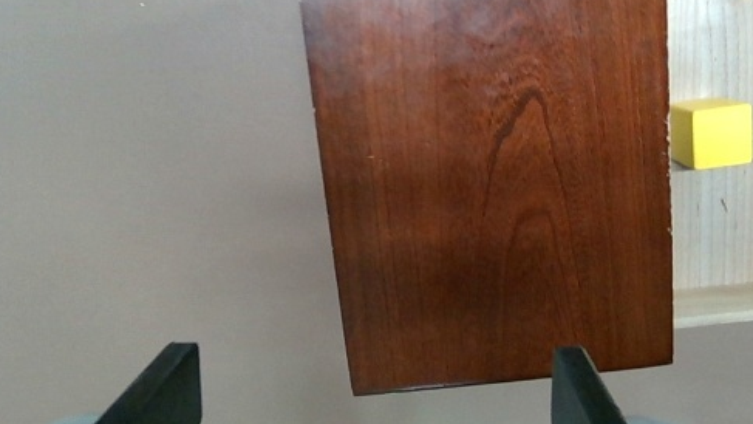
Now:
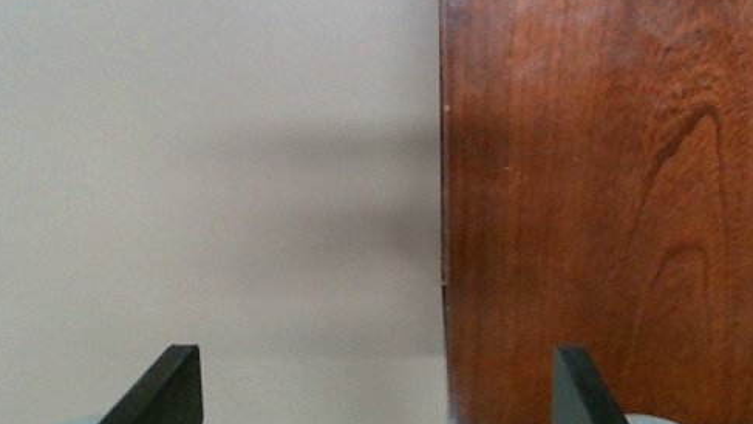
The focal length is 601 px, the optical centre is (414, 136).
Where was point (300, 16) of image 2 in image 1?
[220, 49]
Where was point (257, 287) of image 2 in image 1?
[205, 296]
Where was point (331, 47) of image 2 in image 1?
[250, 74]
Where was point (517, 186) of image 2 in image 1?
[381, 172]
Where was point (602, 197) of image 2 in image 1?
[454, 175]
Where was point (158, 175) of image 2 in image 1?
[108, 201]
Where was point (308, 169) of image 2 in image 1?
[240, 184]
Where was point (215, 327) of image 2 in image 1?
[170, 337]
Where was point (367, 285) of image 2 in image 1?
[304, 286]
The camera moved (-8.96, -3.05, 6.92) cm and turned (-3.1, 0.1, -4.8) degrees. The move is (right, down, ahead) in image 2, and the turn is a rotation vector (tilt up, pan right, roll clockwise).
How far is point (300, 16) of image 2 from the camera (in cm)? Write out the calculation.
In image 1: (220, 49)
Lens distortion: small
Corrected for the turn = (220, 49) rotated by (3.1, -0.1, 4.8) degrees = (226, -1)
Disparity in x = 226 - 300 = -74 px
Pixels from centre = 226 - 414 = -188 px
Depth = (focal length * move right - pixels from centre * move ahead) / disparity = (601 * (-8.96) - (-188) * 6.92) / (-74) = (-5384.96 - (-1300.96)) / (-74) = -4084 / (-74) = 55.2 cm
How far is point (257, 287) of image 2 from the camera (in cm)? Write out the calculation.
In image 1: (205, 296)
Lens distortion: small
Corrected for the turn = (205, 296) rotated by (3.1, -0.1, 4.8) degrees = (195, 244)
Disparity in x = 195 - 257 = -62 px
Pixels from centre = 195 - 414 = -219 px
Depth = (focal length * move right - pixels from centre * move ahead) / disparity = (601 * (-8.96) - (-219) * 6.92) / (-62) = (-5384.96 - (-1515.48)) / (-62) = -3869.48 / (-62) = 62.4 cm
